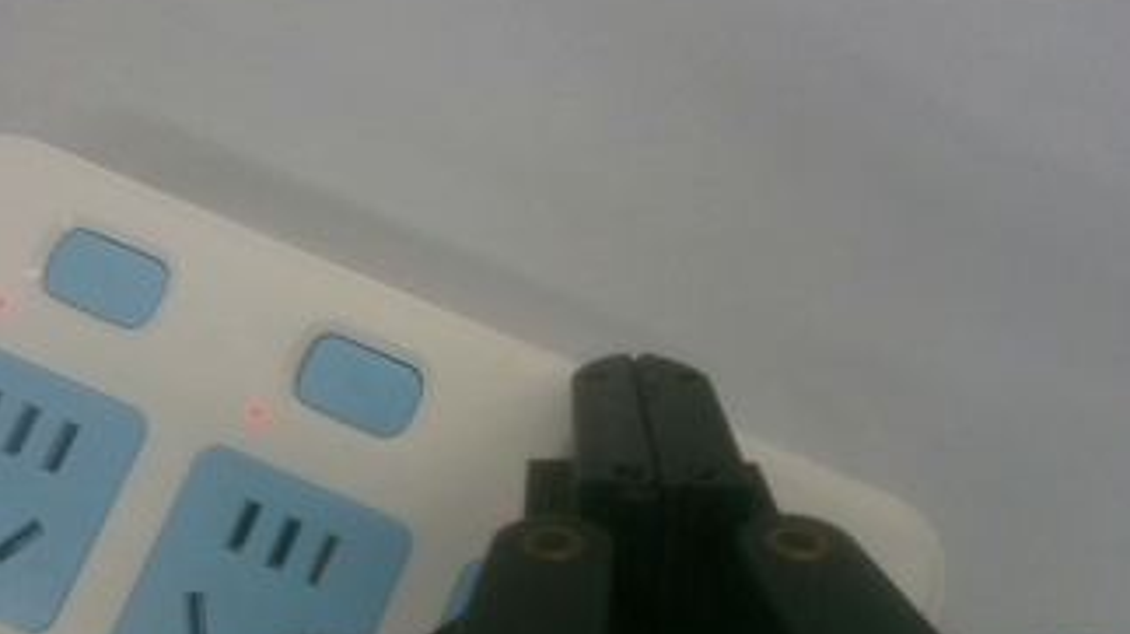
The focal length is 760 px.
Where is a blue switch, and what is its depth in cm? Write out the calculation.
Position in the image: (106, 278)
Edge pixels: (55, 255), (160, 302)
Apparent span = √((160 − 55)² + (302 − 255)²) = 115 px
Real span ≈ 1.8 cm
Distance = focal length × real span ÷ apparent span = 760 × 1.8 ÷ 115 = 11.9 cm
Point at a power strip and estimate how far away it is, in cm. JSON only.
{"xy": [183, 446], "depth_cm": 11.0}
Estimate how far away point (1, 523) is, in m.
0.11
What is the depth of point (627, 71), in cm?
15.0
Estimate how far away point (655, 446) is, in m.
0.08
